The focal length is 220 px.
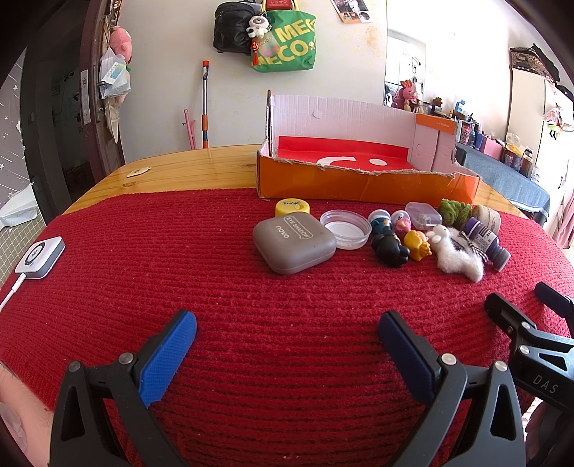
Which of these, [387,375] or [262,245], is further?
[262,245]

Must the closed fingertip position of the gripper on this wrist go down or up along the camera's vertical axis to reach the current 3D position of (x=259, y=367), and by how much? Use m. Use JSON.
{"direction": "down", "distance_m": 0.020}

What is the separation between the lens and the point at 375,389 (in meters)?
0.08

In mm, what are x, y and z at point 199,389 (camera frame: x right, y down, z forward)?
(-41, 65, 81)

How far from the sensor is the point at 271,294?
0.13m

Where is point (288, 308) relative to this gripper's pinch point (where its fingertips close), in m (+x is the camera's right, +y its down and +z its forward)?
(0.001, -0.002, -0.011)

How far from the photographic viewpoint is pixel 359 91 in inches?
39.50

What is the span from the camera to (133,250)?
0.15 meters

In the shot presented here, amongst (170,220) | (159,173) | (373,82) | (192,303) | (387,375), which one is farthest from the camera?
(373,82)

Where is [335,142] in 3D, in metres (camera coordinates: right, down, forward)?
(0.088, -0.193, 0.359)

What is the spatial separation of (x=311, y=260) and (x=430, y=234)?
0.11 meters

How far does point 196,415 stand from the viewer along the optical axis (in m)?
0.07

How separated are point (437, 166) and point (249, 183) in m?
0.30

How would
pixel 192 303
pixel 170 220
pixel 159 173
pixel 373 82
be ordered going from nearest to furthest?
pixel 192 303, pixel 170 220, pixel 159 173, pixel 373 82

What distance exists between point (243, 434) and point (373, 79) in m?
1.49

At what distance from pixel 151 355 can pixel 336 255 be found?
0.13m

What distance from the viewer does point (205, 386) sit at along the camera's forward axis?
3.24 inches

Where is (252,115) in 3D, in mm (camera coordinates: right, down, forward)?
(-202, -777, 1100)

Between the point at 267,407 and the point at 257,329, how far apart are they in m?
0.04

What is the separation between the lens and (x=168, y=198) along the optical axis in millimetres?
228

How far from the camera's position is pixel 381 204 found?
21.8 centimetres

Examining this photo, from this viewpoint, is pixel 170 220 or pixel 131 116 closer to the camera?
pixel 170 220

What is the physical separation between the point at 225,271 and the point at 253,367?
6.7 centimetres

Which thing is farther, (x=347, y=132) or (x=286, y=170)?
(x=347, y=132)

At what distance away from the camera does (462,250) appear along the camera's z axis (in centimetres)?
13.9

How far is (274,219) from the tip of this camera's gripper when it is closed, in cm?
6.2

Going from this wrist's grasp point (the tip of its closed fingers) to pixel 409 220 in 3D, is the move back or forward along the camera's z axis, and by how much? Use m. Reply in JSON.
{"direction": "forward", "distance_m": 0.035}
